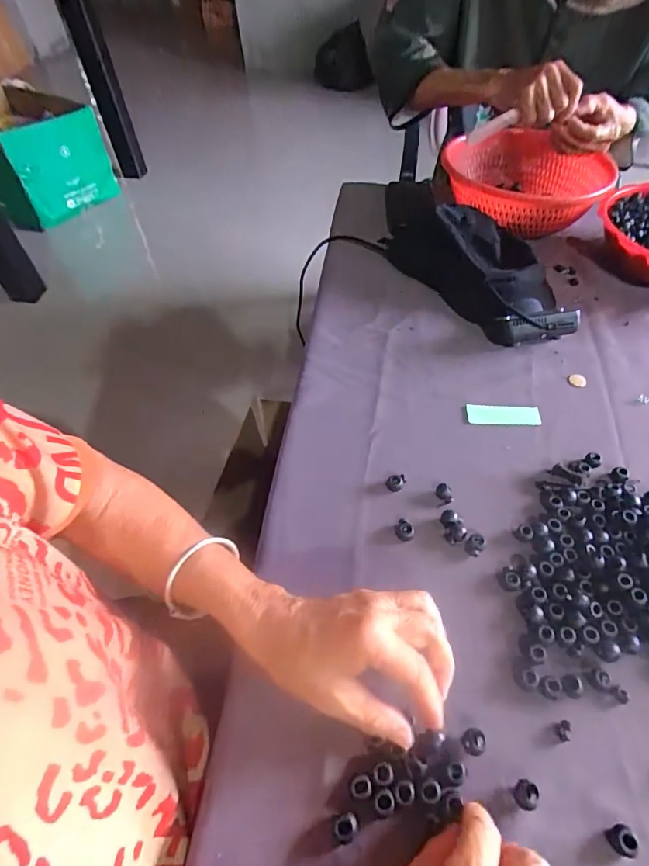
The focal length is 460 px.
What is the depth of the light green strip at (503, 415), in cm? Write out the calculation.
Edges: (465, 415), (541, 418)
Actual size: about 8.4 cm
Size in pixels = sqrt((541 - 465)^2 + (418 - 415)^2) = 76 px
Distance from the camera = focal length * actual size / size in pixels = 460 * 8.4 / 76 = 50.8 cm
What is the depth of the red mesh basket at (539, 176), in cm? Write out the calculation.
Edges: (444, 146), (598, 202)
Actual size: about 26.4 cm
Size in pixels = sqrt((598 - 444)^2 + (202 - 146)^2) = 164 px
Distance from the camera = focal length * actual size / size in pixels = 460 * 26.4 / 164 = 74.0 cm
